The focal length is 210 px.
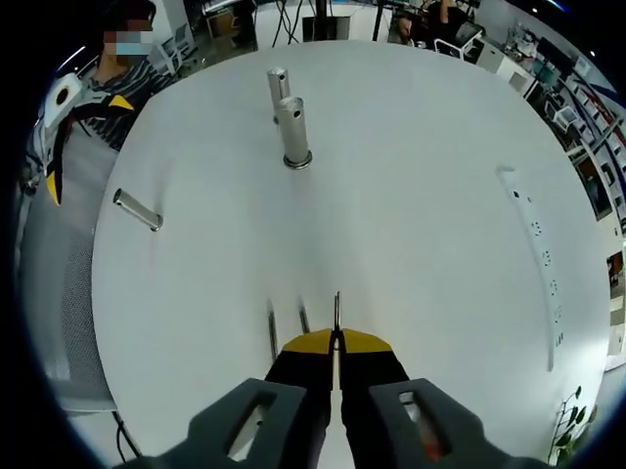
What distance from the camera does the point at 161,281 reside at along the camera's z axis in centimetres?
14.1

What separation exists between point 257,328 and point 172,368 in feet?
0.328

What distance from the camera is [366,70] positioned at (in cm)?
25.3

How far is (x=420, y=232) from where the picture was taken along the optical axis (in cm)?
15.9

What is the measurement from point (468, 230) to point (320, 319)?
0.501 ft

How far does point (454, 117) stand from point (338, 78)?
17.9 cm

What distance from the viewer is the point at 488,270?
148 mm

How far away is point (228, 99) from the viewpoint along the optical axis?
22.5 centimetres

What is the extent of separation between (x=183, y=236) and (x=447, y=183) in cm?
25.8

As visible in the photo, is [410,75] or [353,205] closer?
[353,205]

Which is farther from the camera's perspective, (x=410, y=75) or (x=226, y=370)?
(x=410, y=75)

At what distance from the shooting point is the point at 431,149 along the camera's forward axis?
19.1cm

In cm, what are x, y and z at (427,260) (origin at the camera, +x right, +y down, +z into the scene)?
(8.1, 1.7, 15.1)

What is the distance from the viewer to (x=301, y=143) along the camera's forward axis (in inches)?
6.00

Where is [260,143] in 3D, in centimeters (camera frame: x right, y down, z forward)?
(-6.8, -9.9, 19.0)

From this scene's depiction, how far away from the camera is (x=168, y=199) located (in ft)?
0.553

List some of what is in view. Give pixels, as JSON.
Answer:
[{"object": "thin cotter pin", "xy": [337, 307]}]

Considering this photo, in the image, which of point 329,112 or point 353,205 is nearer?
point 353,205
